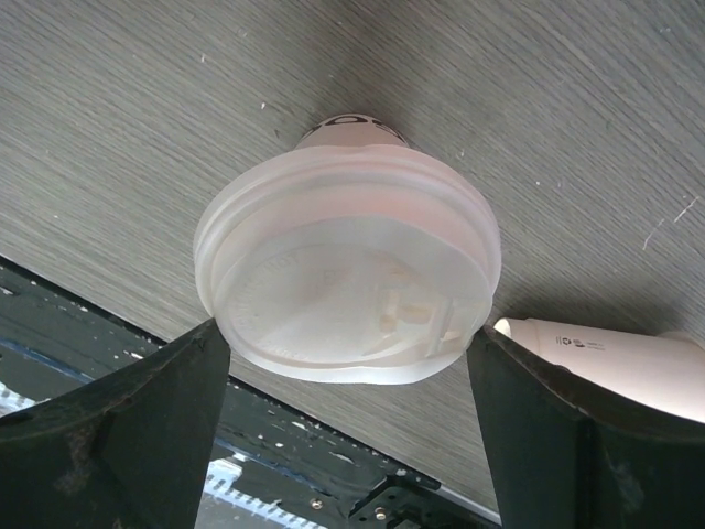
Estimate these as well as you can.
Q: For the surface at (523, 399) and the sip lid near (348, 277), whose distance to the camera is larger?
A: the sip lid near (348, 277)
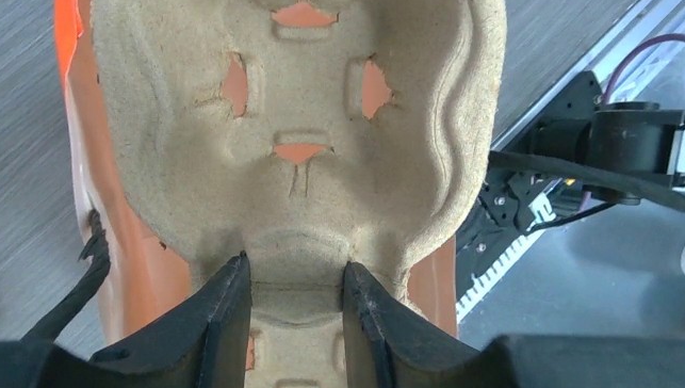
Q: For the surface at (227, 355) and the surface at (418, 138), whose distance to the camera is larger?
A: the surface at (418, 138)
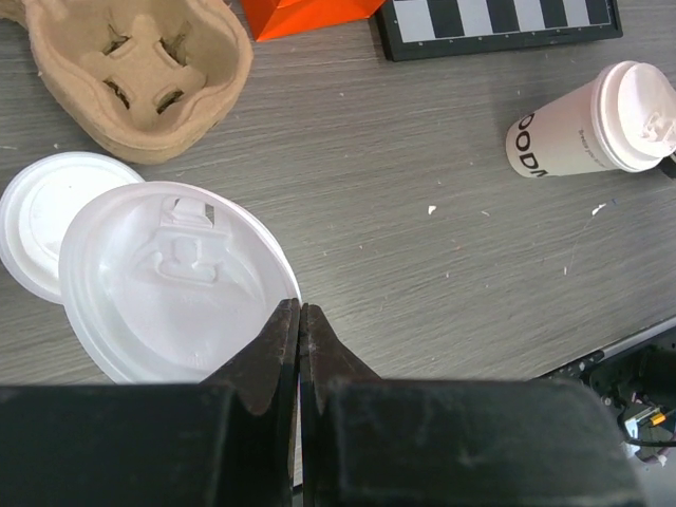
Q: For the surface at (250, 23) and the surface at (583, 295), whose distance to the camera is larger?
A: the surface at (583, 295)
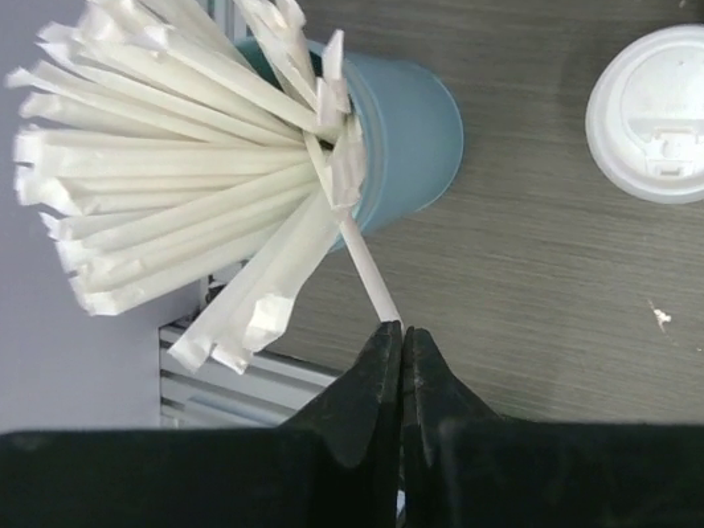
Q: For the blue cup near (412, 144) and the desk near (590, 290), whose distance to the camera is larger?
A: the desk
